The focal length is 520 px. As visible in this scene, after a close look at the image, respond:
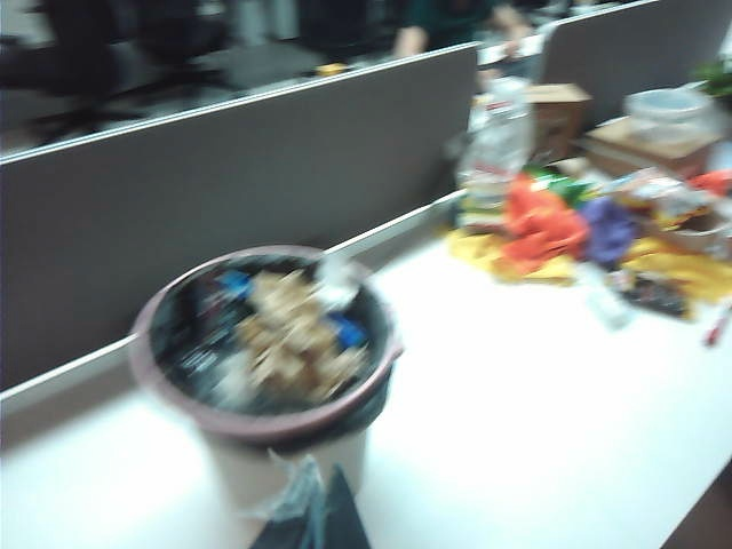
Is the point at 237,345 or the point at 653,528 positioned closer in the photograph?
the point at 237,345

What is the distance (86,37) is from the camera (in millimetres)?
2502

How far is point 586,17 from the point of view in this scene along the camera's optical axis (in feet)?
3.851

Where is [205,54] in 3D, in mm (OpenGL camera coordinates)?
(-1062, 1381, -3253)

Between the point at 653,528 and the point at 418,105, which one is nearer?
the point at 653,528

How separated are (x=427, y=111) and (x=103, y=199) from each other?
1.931 feet

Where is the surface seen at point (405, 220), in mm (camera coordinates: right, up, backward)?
(63, 119, -1107)

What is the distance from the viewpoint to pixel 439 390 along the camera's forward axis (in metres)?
0.783

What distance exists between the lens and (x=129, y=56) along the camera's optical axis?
298.5 centimetres

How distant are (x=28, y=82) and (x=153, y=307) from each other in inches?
101.85

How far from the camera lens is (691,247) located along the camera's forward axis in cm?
96.5

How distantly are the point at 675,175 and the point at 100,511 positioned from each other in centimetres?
124.0

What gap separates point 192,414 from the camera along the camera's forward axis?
17.20 inches

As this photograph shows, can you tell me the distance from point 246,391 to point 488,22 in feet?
6.561

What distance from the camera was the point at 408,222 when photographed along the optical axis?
43.84 inches

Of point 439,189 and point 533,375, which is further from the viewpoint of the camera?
point 439,189

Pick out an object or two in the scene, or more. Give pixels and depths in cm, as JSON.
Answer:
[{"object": "table", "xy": [515, 434], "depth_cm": 73.0}, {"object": "trash can", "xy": [343, 452], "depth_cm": 55.0}]

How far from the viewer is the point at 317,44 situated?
3.210 meters
